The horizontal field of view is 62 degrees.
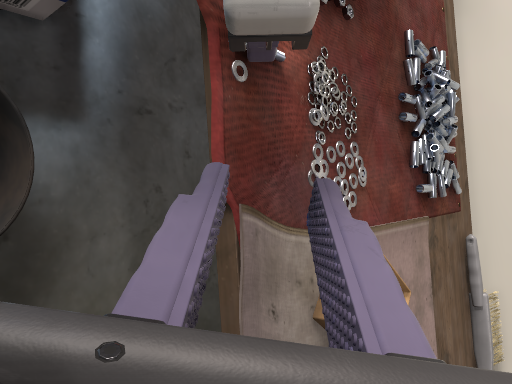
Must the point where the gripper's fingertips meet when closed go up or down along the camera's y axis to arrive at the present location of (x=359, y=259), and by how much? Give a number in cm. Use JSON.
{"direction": "down", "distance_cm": 2.0}

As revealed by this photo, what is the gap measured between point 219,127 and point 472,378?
0.317 metres

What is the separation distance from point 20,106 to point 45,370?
900 mm

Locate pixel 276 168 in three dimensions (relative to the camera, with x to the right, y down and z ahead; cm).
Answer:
(2.0, -2.3, 42.5)

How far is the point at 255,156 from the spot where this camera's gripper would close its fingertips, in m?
0.195

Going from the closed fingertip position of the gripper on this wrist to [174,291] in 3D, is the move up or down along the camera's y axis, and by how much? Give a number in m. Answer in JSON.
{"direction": "down", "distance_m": 0.023}

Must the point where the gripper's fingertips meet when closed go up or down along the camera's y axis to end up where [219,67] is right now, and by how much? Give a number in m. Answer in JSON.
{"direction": "up", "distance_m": 0.111}

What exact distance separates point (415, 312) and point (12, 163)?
2.351 feet

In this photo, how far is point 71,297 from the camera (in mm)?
881

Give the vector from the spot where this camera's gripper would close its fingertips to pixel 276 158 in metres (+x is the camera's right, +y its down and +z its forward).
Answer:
(0.014, -0.034, 0.217)

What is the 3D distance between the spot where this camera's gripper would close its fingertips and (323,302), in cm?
7.4

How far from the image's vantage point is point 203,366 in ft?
0.227

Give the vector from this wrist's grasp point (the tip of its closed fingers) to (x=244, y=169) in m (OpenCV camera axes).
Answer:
(-0.017, -0.021, 0.179)

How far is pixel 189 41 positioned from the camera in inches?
46.13

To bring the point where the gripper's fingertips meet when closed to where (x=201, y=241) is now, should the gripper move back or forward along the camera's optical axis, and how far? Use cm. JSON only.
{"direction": "back", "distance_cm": 7.8}

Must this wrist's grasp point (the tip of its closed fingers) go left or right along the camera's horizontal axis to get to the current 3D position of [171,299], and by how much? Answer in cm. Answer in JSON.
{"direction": "left", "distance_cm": 2.6}

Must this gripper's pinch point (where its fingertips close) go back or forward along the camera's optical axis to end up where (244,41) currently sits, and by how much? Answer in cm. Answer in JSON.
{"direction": "forward", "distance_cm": 3.0}

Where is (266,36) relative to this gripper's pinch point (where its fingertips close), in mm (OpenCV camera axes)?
(-1, -86, 25)

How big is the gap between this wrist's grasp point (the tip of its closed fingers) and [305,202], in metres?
0.253

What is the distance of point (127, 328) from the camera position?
75 millimetres
